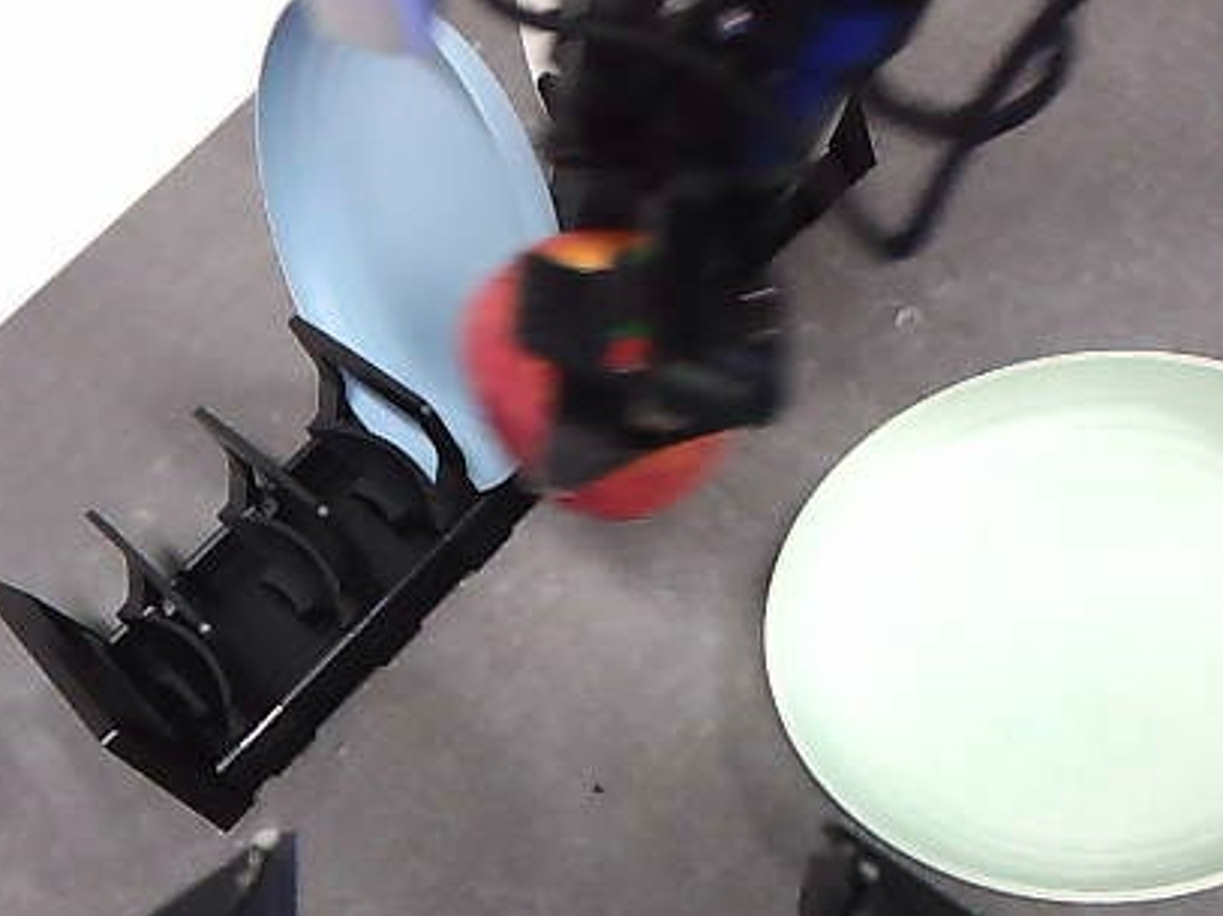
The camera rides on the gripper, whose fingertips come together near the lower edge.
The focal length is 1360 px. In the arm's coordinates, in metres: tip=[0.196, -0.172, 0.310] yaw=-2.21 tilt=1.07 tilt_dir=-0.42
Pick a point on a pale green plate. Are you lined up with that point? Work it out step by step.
Pale green plate: at (1110, 620)
Going straight down, the gripper lands: below the picture
Offset right in the picture ≈ 0.081 m
Offset up in the picture ≈ 0.210 m
Picture right, in the arm's axes = (cos(yaw), sin(yaw)) = (cos(-2.21), sin(-2.21)) = (-0.597, -0.803)
Picture up, in the arm's axes = (-sin(yaw), cos(yaw)) = (0.803, -0.597)
Move = offset right * picture right + offset up * picture up = 0.081 * (-0.597, -0.803) + 0.210 * (0.803, -0.597) = (0.120, -0.190) m
Target = tip + move = (0.196, -0.172) + (0.120, -0.190) = (0.316, -0.362) m
Distance to move = sqrt(0.120^2 + (-0.190)^2) = 0.225 m
Lined up (within 0.02 m)? 0.225 >= 0.02, so no
